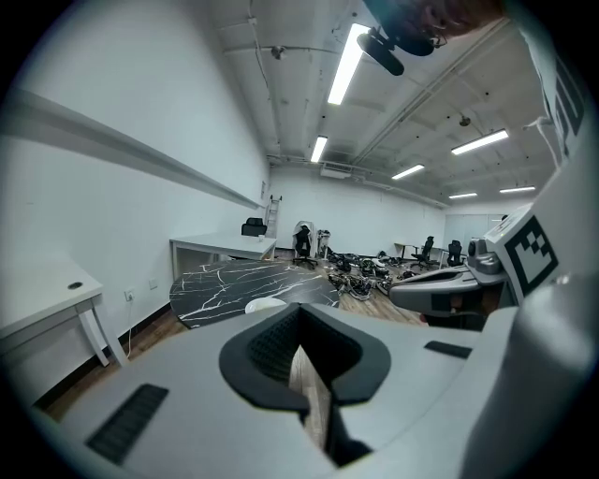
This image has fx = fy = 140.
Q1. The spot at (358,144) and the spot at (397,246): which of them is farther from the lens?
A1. the spot at (397,246)

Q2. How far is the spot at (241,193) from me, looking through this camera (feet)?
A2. approx. 8.5 feet

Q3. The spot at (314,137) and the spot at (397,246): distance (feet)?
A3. approx. 15.3 feet

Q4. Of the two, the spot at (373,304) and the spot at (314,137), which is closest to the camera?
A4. the spot at (373,304)

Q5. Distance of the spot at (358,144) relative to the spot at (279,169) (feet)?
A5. approx. 8.9 feet

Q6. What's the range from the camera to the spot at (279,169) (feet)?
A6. approx. 15.5 feet

